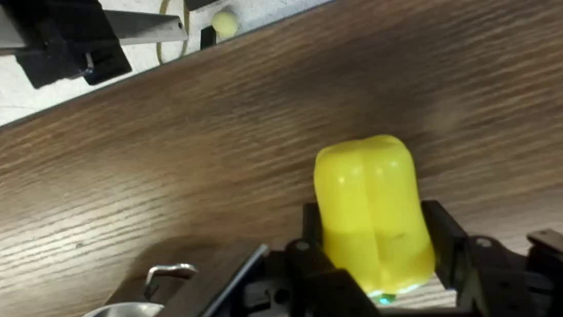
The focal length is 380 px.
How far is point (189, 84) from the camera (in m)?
0.16
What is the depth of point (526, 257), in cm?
12.4
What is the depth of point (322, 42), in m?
0.15
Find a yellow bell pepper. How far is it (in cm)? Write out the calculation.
Location: (368, 194)
Edge pixels: (322, 230), (420, 207)
Size in pixels = √((420 - 322)² + (230 - 207)²) = 101 px
True size ≈ 3.6 cm
Depth = focal length × true size / size in pixels = 380 × 3.6 / 101 = 13.5 cm
